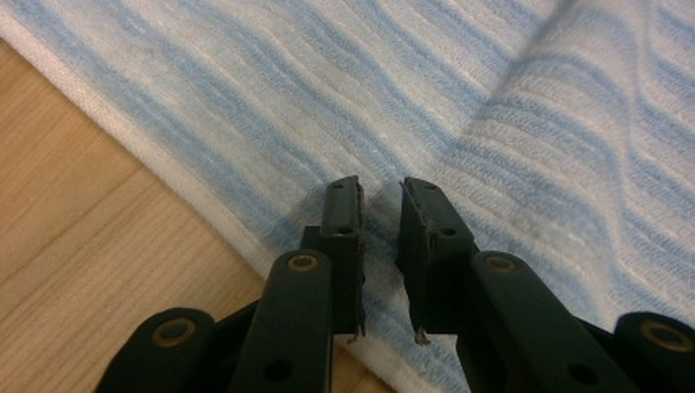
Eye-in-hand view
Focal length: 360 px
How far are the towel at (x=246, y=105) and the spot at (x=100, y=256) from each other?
Approximately 6.6 cm
